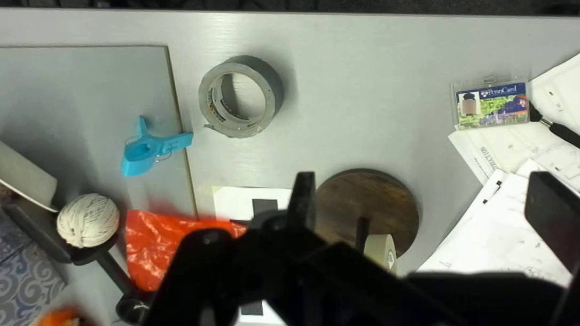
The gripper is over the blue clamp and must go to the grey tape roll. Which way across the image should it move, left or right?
right

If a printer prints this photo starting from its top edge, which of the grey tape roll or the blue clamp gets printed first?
the grey tape roll

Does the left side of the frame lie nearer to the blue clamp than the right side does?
yes

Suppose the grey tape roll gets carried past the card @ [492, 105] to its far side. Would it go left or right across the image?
right

